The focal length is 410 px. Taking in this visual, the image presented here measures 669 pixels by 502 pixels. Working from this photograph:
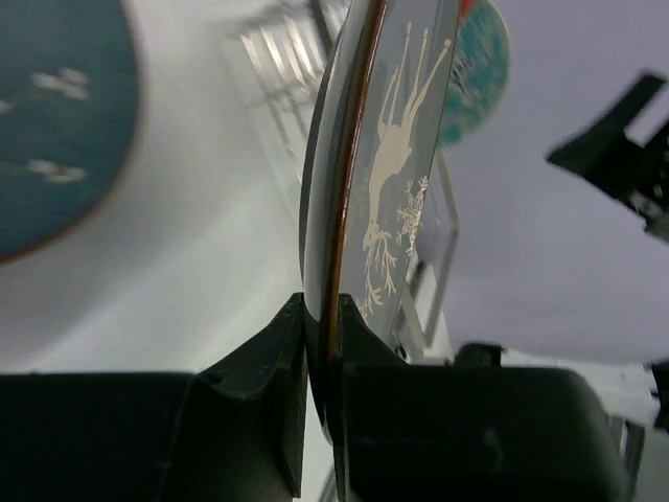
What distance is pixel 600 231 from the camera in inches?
29.24

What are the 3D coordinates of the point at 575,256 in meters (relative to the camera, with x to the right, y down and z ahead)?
(0.460, 0.000, 0.782)

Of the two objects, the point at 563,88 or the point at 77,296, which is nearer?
the point at 77,296

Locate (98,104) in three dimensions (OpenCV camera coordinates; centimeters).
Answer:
(-13.3, -8.5, 22.4)

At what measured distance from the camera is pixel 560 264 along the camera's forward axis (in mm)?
801

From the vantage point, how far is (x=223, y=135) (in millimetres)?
354

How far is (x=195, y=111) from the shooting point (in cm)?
32.7

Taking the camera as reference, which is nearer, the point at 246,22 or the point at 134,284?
the point at 134,284

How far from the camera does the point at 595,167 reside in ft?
1.217

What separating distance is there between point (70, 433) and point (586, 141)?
432mm

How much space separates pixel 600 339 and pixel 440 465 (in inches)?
38.89

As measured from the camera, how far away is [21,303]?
0.691ft

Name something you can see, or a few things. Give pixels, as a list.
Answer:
- deer plate (402,157)

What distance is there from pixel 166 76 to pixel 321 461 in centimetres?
42.4

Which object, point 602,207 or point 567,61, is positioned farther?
point 602,207

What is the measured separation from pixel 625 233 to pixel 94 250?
2.693 feet

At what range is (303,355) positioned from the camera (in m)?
0.113

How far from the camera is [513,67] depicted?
2.224 feet
